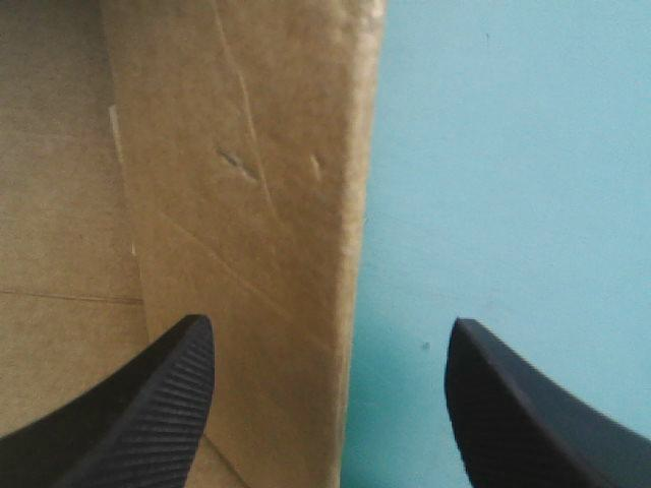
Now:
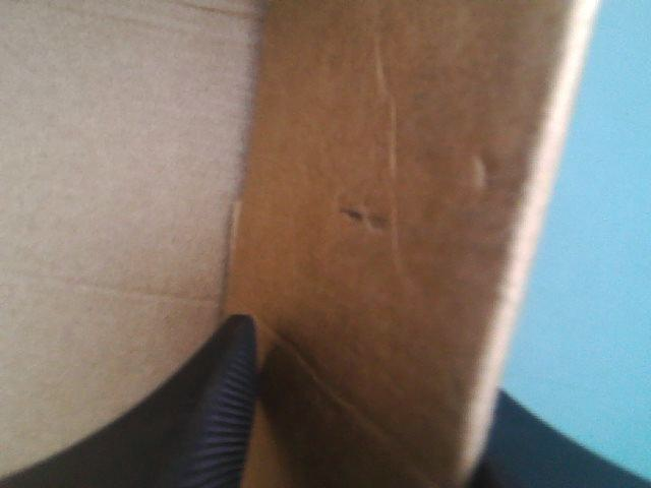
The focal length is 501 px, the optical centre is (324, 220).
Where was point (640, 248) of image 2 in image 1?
[609, 136]
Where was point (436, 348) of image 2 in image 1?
on the gripper
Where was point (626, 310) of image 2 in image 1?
[605, 178]
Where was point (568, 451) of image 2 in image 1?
on the gripper
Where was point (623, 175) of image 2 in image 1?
[588, 89]
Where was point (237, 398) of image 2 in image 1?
on the gripper
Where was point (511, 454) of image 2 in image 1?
on the gripper
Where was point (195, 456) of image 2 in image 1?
on the gripper
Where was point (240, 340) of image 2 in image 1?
on the gripper
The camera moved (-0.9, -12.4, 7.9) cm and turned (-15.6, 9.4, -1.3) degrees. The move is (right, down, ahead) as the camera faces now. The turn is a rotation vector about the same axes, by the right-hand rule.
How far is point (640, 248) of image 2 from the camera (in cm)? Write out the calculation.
In image 1: (609, 136)
Lens distortion: small
Without the rotation = (609, 136) rotated by (15.6, -9.4, 1.3) degrees = (530, 4)
Shift in y = 4 - 248 = -244 px
Pixels from centre = 4 - 220 = -216 px
Depth = (focal length * move down - pixels from centre * move ahead) / shift = (501 * (-12.4) - (-216) * 7.9) / (-244) = (-6212.4 - (-1706.4)) / (-244) = -4506 / (-244) = 18.5 cm
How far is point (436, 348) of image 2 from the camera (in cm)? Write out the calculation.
In image 1: it moves with the camera, so can't triangulate
Depth by eye ~ 7.2 cm
